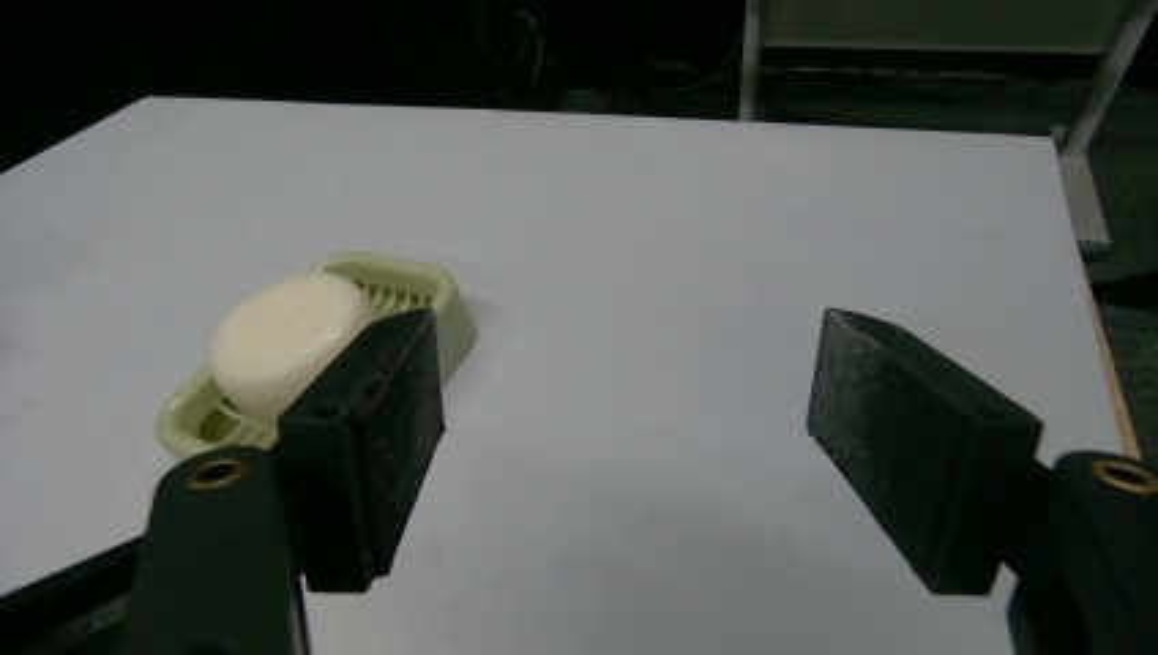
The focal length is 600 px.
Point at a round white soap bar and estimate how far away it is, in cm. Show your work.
Pixel: (290, 328)
Edges: (226, 397), (338, 277)
Size in pixels = √((338 - 226)² + (397 - 277)²) = 164 px
True size ≈ 6.2 cm
Distance from the camera = focal length × true size / size in pixels = 600 × 6.2 / 164 = 22.7 cm
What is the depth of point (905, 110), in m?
1.561
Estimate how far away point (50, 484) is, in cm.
26.1
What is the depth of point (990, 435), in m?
0.066
